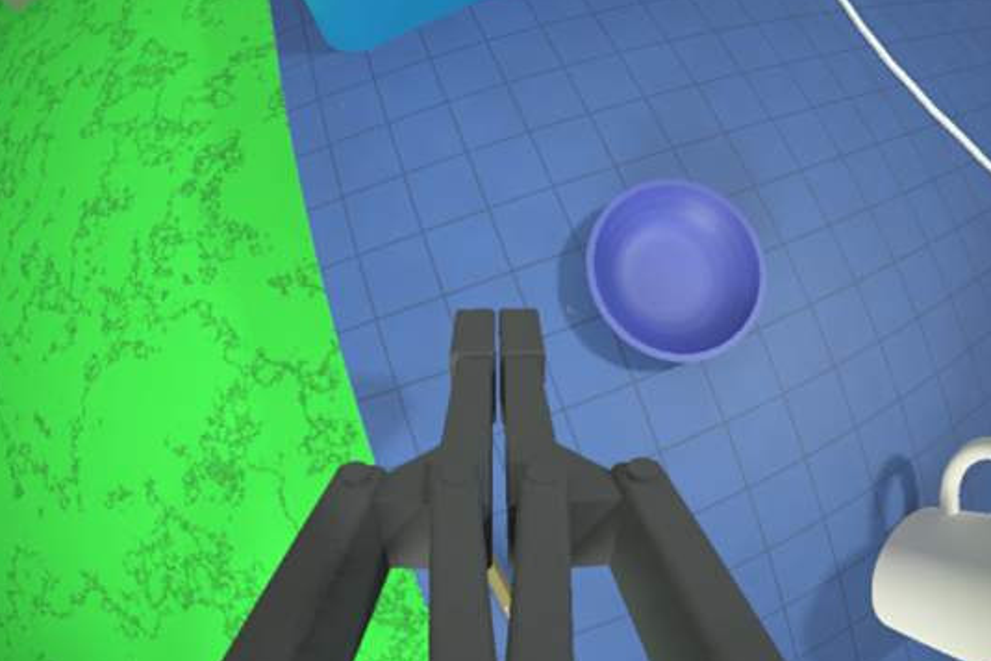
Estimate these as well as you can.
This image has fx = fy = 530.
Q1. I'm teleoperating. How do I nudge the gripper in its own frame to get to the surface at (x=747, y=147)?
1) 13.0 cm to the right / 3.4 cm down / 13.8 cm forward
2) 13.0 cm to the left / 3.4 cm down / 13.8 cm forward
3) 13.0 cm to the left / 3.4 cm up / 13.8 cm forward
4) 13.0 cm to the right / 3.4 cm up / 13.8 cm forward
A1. 4) 13.0 cm to the right / 3.4 cm up / 13.8 cm forward

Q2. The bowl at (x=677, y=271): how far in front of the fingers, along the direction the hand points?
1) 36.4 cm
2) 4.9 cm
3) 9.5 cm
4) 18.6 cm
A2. 3) 9.5 cm

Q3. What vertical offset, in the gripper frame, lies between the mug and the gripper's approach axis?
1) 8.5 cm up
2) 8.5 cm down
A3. 2) 8.5 cm down

